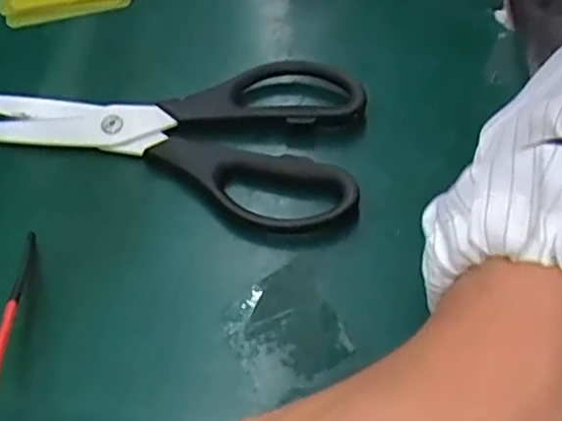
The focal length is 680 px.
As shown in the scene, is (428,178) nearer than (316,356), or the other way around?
(316,356)

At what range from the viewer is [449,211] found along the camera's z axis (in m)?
0.196

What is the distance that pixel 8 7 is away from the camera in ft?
1.192

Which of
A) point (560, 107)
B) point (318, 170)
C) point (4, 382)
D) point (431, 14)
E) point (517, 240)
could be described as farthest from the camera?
point (431, 14)

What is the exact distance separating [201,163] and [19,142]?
91mm

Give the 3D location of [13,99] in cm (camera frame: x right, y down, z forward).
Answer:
(-13.1, -5.4, 32.7)

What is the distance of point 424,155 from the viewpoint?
1.069ft

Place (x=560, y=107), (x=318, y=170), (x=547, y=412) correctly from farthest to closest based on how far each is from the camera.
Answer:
(x=318, y=170), (x=560, y=107), (x=547, y=412)

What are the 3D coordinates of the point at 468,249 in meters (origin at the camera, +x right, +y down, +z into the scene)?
(0.050, 0.010, 0.185)

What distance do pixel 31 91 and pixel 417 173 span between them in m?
0.194

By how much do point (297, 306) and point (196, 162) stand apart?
7.8 centimetres

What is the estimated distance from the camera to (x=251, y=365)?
0.882ft

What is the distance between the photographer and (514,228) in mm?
178

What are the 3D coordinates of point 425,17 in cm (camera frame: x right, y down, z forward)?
(9.8, -13.1, 46.7)

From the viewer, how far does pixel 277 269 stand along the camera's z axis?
291 millimetres

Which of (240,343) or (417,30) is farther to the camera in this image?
(417,30)

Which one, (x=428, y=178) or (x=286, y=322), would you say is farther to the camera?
(x=428, y=178)

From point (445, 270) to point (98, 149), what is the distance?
0.183m

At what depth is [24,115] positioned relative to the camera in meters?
0.325

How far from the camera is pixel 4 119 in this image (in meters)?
0.325

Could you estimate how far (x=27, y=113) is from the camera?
0.325 metres

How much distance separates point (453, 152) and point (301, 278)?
9.7 cm

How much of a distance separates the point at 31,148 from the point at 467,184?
8.46 inches
